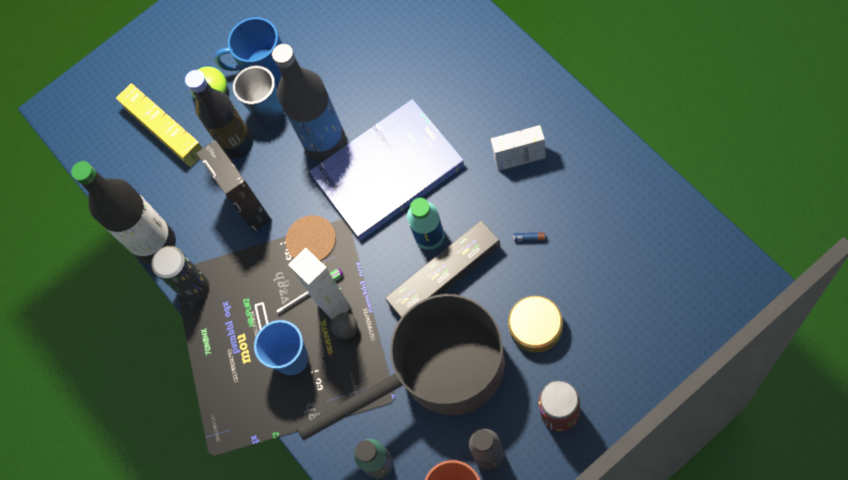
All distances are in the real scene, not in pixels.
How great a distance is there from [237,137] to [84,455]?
117.3 centimetres

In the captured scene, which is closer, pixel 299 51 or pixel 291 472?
pixel 299 51

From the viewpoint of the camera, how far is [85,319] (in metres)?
2.778

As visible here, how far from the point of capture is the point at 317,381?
174.7cm

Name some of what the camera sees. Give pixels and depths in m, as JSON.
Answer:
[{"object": "box", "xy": [160, 124], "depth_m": 1.906}]

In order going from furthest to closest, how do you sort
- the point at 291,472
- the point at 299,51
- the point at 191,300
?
1. the point at 291,472
2. the point at 299,51
3. the point at 191,300

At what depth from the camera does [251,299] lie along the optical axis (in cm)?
181.2

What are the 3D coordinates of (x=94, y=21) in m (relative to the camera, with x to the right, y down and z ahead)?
(-0.935, -0.620, 3.103)

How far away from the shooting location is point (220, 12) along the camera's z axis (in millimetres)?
2026

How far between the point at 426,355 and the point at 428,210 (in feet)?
0.764

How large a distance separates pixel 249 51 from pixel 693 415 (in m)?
0.991

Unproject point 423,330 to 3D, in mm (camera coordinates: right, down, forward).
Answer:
(-1, 145, 1753)

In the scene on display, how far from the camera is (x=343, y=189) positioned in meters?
1.838

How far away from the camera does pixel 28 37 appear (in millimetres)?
3112

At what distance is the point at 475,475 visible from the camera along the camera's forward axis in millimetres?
1581

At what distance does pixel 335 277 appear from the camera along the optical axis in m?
1.792

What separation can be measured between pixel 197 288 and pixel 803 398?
1444 millimetres

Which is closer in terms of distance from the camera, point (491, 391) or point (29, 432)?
point (491, 391)
